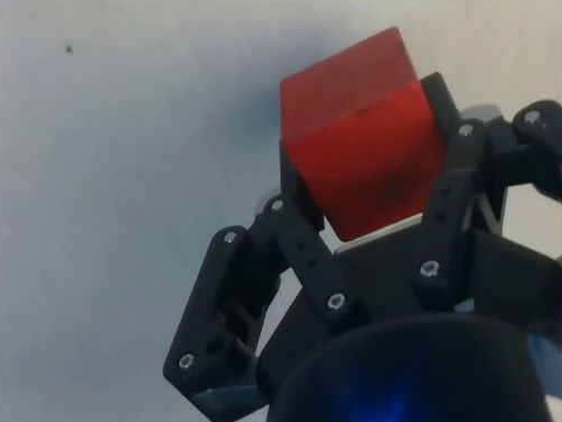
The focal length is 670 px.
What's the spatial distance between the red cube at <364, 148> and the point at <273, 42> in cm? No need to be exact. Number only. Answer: 13
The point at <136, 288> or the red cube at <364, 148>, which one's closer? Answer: red cube at <364, 148>
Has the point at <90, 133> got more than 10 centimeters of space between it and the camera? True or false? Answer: True
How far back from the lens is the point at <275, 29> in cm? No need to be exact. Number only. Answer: 31
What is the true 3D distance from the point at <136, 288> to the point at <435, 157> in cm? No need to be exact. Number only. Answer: 24
